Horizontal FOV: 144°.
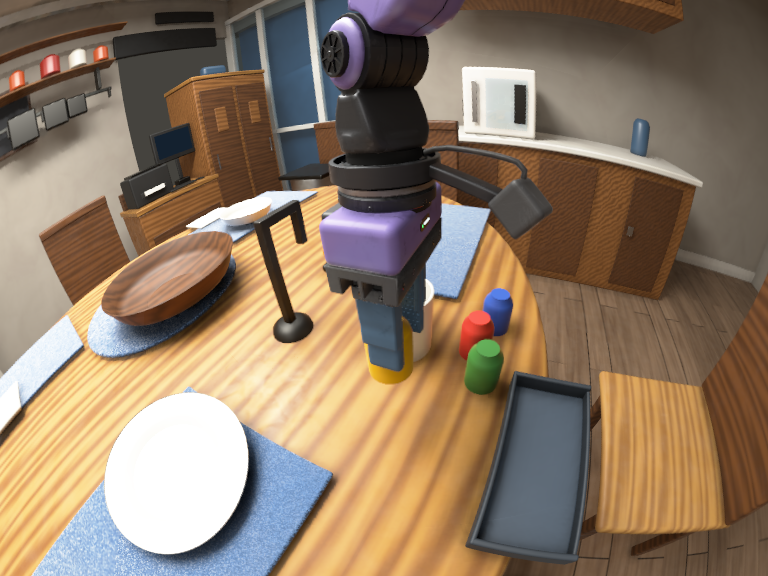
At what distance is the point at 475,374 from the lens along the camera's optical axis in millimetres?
335

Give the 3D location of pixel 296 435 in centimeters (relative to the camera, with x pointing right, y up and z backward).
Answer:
(-10.3, -17.3, -32.1)

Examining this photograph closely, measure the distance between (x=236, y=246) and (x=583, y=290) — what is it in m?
1.985

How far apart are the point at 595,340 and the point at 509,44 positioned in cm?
222.6

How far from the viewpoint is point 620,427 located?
22.01 inches

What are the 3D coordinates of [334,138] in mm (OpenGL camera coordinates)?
(-370, 1116, -2084)

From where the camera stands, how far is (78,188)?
1609mm

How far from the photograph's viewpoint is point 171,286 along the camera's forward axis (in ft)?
1.956

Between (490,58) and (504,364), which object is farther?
(490,58)

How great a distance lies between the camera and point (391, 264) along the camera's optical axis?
0.537 feet

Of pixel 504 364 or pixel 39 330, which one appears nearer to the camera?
pixel 504 364

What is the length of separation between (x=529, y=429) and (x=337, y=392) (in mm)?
237

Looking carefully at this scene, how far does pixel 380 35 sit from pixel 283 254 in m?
0.639

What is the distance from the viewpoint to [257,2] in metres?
2.137

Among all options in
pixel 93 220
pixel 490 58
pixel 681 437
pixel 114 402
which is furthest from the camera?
pixel 490 58

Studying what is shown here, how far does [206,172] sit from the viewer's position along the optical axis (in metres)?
2.189

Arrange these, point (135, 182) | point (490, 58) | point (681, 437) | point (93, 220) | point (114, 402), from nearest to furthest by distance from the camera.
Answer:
point (114, 402) → point (681, 437) → point (93, 220) → point (135, 182) → point (490, 58)

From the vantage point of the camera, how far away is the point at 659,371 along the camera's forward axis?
110.9cm

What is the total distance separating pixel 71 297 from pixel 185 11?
308.0 centimetres

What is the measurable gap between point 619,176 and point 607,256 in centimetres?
52.9

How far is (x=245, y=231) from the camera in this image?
0.835m

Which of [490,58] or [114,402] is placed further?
[490,58]

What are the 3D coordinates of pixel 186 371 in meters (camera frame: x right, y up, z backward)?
(-0.316, -0.134, -0.408)
